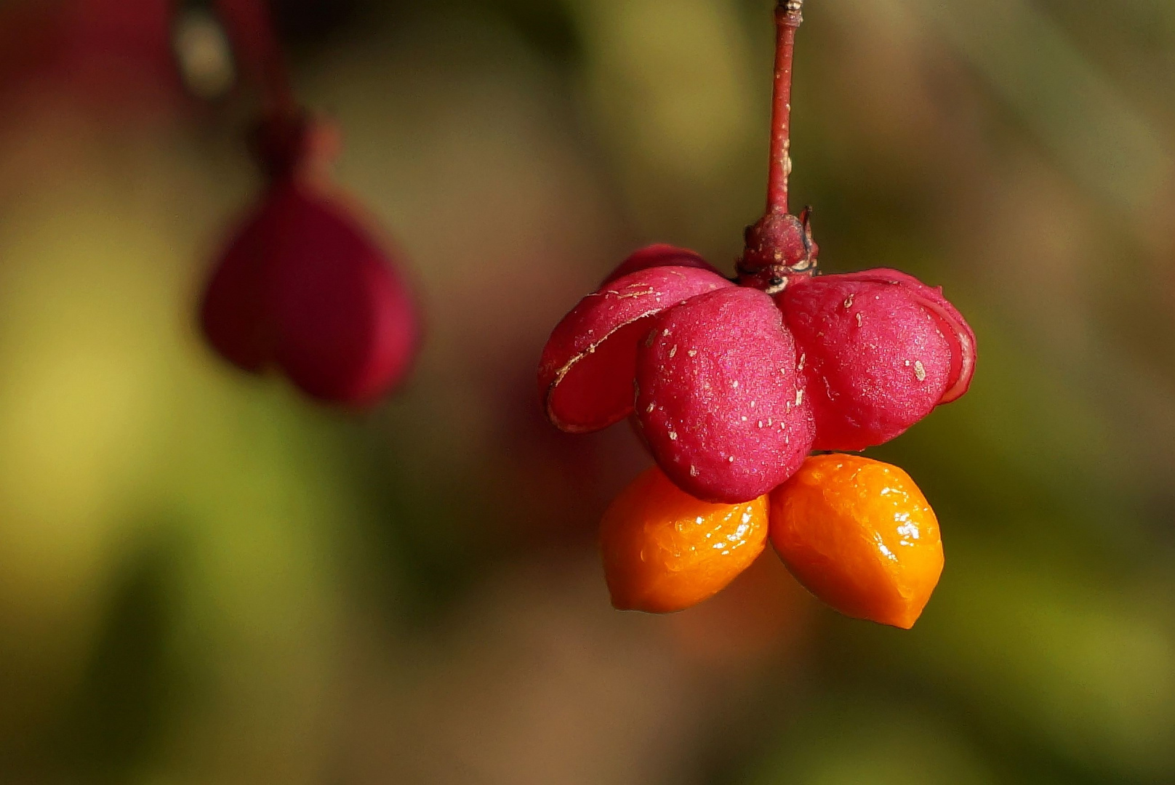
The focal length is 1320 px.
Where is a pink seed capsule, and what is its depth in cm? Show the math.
Location: (312, 300)
Edges: (241, 230), (394, 384)
Size in the image = √((394 - 241)² + (384 - 230)²) = 217 px
True size ≈ 1.1 cm
Distance from the camera = focal length × true size / size in the image = 1320 × 1.1 / 217 = 6.7 cm
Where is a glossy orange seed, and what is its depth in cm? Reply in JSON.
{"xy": [676, 544], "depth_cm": 4.3}
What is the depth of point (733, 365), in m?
0.040
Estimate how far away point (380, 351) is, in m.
0.064
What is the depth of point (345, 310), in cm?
6.5
